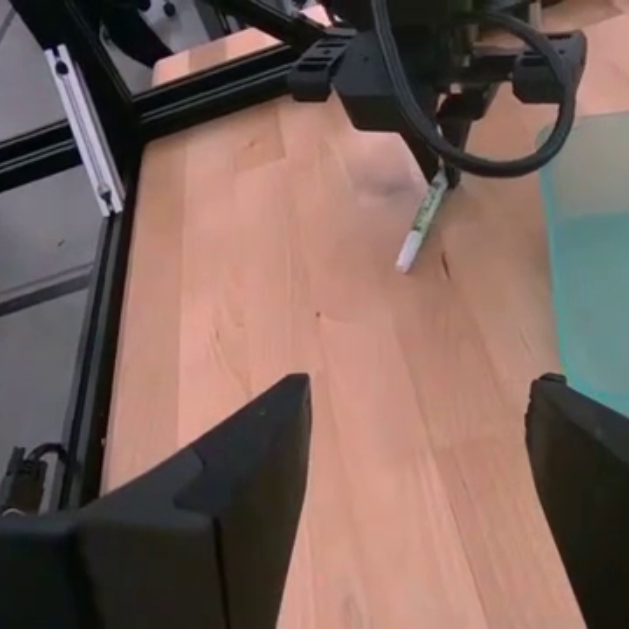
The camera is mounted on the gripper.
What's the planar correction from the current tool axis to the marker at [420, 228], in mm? It's 23 millimetres right and 26 millimetres down in the gripper's frame.
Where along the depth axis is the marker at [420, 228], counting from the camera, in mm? Close to 381 millimetres.
